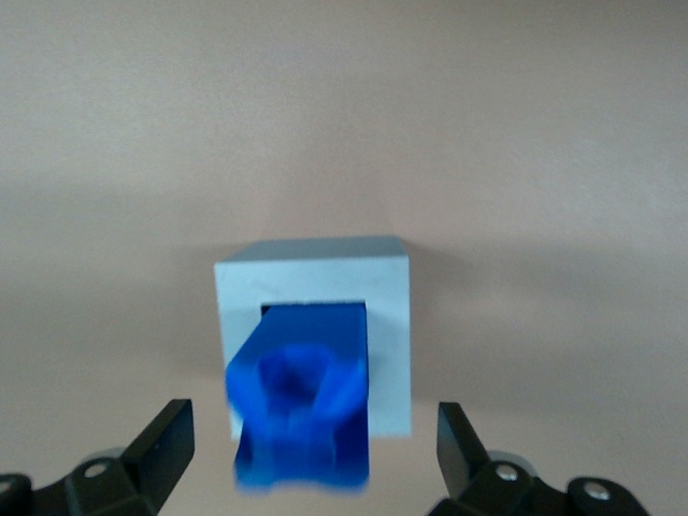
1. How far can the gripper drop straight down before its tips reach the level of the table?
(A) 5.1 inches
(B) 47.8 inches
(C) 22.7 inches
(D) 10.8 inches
(A) 5.1 inches
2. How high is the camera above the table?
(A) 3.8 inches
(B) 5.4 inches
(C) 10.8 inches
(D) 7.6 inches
(C) 10.8 inches
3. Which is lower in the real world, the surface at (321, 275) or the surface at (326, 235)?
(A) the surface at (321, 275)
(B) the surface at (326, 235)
(B) the surface at (326, 235)
